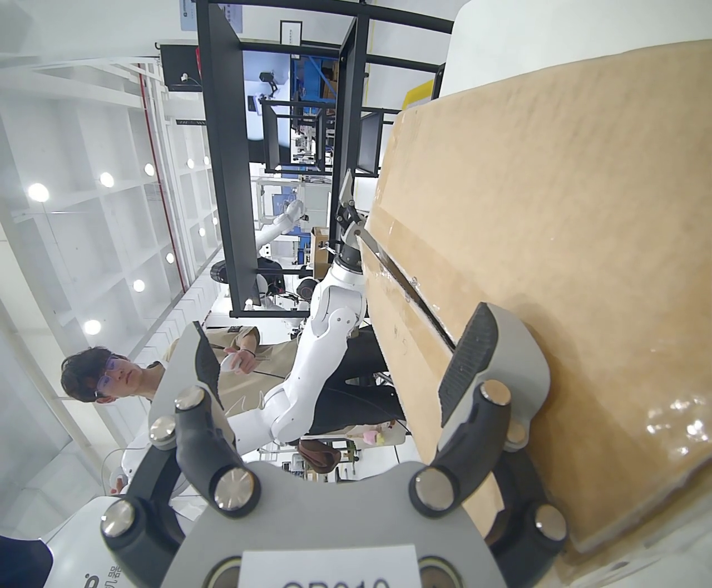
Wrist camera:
The photo places the cardboard near (557,222) at a depth of 81 millimeters.
The spot at (465,460) has a depth from the camera of 59 millimeters.
From the look of it, the spot at (534,319) is 89 millimeters from the camera.
From the viewpoint of this photo, the spot at (598,205) is 69 millimeters away.
